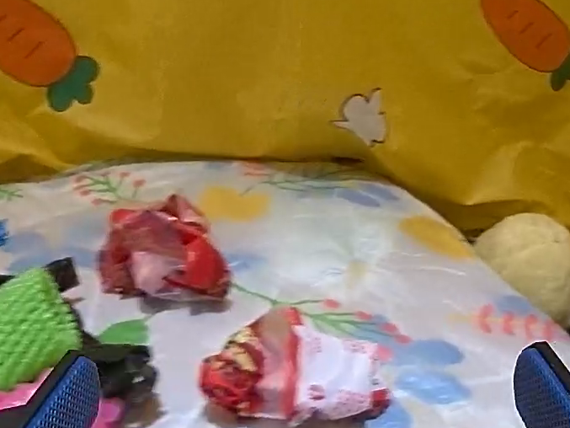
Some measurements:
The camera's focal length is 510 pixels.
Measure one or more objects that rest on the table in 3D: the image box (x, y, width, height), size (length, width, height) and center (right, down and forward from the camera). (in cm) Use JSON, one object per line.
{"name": "red white candy wrapper", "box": [200, 307, 190, 118], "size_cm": [8.0, 6.1, 3.8], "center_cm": [0.7, 8.8, 24.5]}

